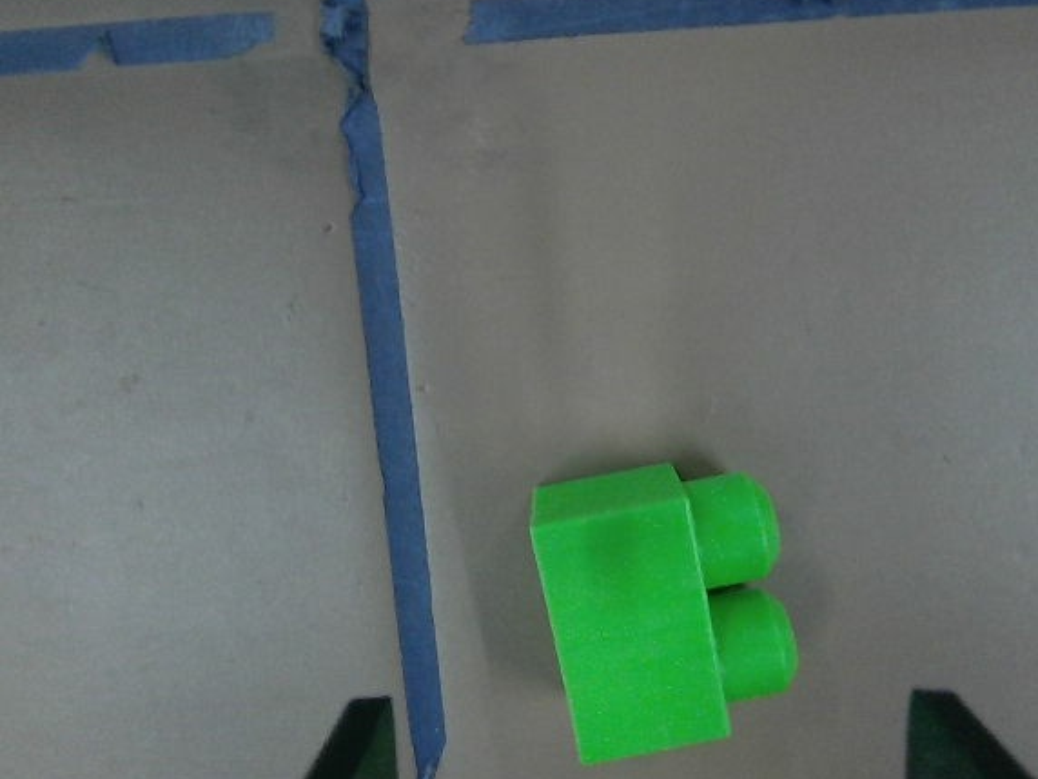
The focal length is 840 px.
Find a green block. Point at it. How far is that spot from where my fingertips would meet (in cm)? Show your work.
Where the fingertips would meet: at (648, 718), depth ≈ 16.0 cm
Green block: at (645, 629), depth ≈ 19.7 cm
Forward = object depth - fingertip depth = 19.7 - 16.0 = 3.7 cm
Right of the fingertips ≈ 0.2 cm
Down from the fingertips ≈ -0.7 cm
Total distance = sqrt(forward^2 + right^2 + down^2) = sqrt(3.7^2 + 0.2^2 + (-0.7)^2) = 3.8 cm
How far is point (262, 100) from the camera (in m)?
0.201
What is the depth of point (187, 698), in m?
0.235
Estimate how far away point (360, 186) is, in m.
0.206
